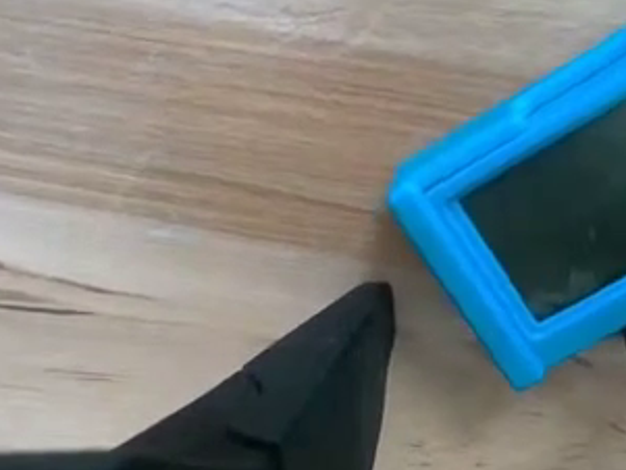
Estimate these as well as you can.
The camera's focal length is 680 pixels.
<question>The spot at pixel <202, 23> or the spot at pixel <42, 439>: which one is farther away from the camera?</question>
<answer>The spot at pixel <42, 439>.</answer>
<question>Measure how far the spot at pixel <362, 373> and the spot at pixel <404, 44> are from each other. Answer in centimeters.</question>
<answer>4.5 centimetres.</answer>
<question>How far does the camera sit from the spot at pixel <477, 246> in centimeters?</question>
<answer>8.9 centimetres.</answer>
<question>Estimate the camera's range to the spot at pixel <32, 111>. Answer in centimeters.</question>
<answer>10.6 centimetres.</answer>
